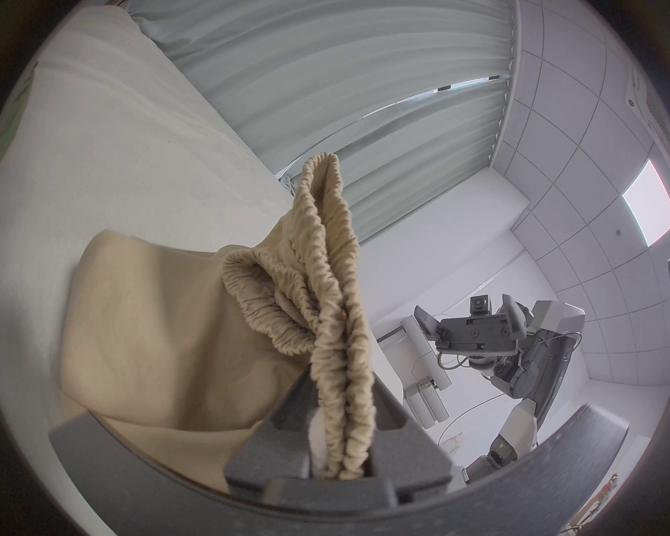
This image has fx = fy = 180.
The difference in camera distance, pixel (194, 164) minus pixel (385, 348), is -204 cm.
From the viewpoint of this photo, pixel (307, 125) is 91 cm away.
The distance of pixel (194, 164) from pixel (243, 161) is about 39 cm.
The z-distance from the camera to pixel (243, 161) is 59 cm.
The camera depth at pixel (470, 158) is 165 cm.
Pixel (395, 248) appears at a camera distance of 208 cm.
